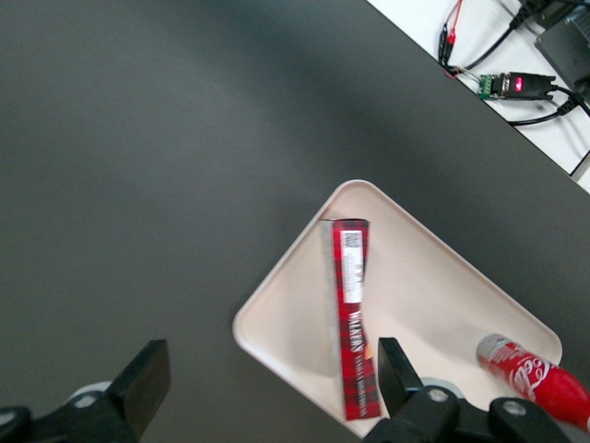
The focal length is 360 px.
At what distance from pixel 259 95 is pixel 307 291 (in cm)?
25.8

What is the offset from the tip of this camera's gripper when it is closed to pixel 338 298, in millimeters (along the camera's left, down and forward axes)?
(-54, 21, 198)

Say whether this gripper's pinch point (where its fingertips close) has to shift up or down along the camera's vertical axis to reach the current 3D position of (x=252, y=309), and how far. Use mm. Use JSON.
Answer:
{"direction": "down", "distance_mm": 55}

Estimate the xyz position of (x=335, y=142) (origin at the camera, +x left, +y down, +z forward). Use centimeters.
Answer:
(-4.8, -10.8, 46.1)

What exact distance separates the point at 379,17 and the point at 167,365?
48.0 centimetres

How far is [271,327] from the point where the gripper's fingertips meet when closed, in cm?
31.0

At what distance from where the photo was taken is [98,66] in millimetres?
444

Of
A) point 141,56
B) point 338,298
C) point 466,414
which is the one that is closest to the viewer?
point 466,414

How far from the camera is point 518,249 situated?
18.74 inches

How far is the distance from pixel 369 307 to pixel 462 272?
13.2cm

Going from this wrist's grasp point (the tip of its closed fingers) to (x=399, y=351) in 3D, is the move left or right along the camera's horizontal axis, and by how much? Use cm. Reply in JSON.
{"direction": "right", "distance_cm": 5.0}

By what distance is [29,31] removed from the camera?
0.44 meters

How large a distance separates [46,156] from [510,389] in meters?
0.68

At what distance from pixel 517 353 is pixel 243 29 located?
0.51 meters

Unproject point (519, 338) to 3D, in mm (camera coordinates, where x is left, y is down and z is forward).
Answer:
(-298, 150, 477)

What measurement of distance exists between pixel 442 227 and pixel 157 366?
16.44 inches

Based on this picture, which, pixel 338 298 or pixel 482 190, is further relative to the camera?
pixel 482 190

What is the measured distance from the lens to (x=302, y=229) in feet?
1.52

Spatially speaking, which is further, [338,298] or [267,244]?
[267,244]

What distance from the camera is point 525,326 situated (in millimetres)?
477

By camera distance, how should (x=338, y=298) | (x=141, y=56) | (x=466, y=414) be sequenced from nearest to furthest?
(x=466, y=414) → (x=338, y=298) → (x=141, y=56)

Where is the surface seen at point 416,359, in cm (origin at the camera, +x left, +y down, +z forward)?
(-15.7, 17.7, 47.3)

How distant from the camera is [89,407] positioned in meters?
0.10

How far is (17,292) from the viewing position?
0.45 metres

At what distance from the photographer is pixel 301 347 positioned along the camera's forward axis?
1.528 feet

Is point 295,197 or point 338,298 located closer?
point 338,298

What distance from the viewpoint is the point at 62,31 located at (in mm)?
441
